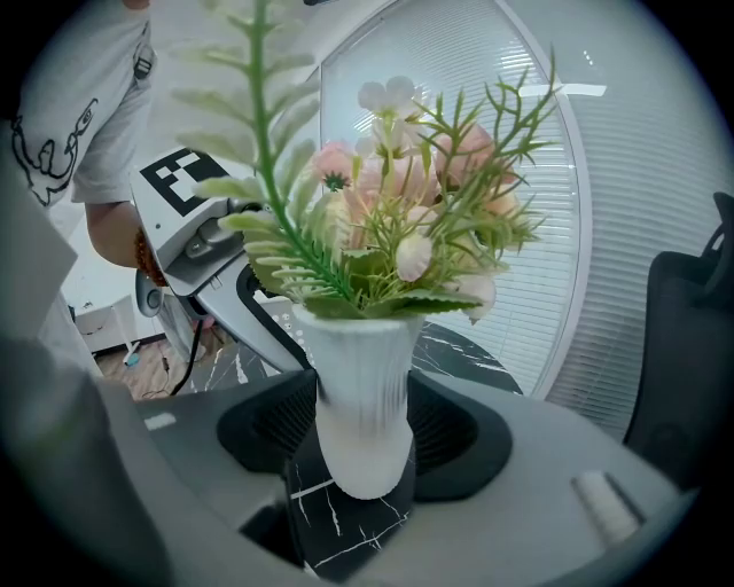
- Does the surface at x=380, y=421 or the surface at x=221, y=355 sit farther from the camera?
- the surface at x=221, y=355
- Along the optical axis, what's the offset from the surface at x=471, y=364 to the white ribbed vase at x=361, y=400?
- around -289 millimeters
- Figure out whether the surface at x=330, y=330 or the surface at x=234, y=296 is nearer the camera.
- the surface at x=330, y=330
